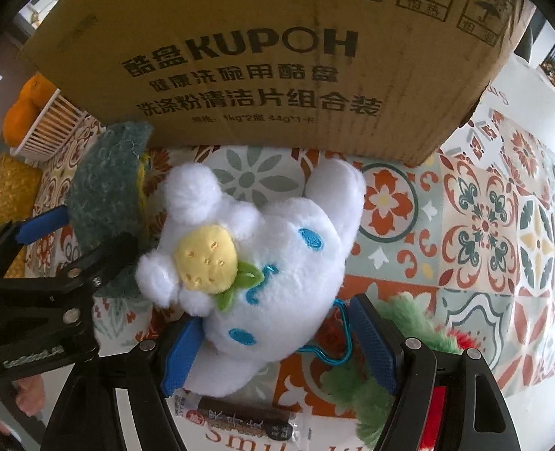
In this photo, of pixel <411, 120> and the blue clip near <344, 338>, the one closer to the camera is pixel <411, 120>.
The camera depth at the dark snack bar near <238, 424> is four inches.
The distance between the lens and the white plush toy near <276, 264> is three inches.
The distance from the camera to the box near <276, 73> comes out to three inches.
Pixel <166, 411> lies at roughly two inches from the camera.
